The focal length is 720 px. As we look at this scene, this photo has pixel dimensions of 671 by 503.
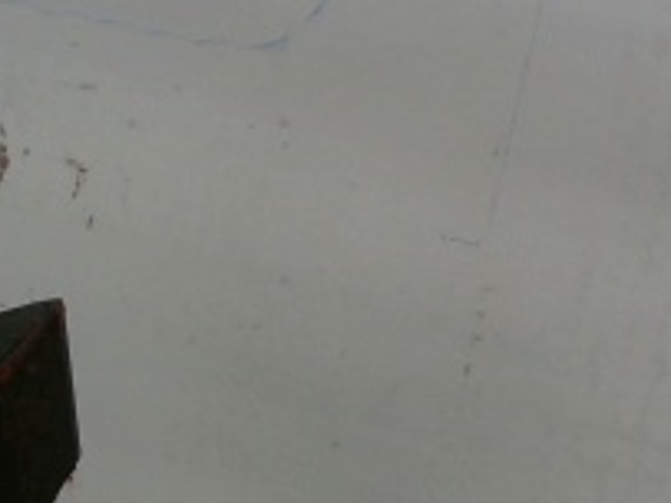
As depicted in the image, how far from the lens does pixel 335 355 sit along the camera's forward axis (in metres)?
0.293

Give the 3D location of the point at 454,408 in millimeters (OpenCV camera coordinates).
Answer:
(48, 63, 287)

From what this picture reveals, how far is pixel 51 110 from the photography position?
30.7cm

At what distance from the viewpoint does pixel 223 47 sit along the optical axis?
0.964 ft

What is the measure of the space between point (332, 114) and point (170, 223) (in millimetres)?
81

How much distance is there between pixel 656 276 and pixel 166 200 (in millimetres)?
196

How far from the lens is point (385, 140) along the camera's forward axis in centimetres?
28.6

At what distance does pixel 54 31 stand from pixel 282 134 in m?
0.108

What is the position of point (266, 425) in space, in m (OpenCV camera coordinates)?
(-0.029, 0.073, 0.300)

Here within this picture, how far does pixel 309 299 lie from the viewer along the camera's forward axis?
0.294m

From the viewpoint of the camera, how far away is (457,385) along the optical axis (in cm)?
28.6

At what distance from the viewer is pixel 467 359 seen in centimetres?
28.5

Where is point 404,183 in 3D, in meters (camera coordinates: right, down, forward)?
(0.027, -0.026, 0.285)

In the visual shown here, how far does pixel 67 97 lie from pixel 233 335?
0.402 feet

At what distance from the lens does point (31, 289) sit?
313mm

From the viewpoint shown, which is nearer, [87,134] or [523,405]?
[523,405]

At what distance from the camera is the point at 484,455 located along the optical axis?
0.286 metres

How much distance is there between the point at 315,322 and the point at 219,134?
86 millimetres

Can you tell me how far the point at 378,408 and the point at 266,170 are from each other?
0.107 m

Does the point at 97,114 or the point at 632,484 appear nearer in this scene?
the point at 632,484
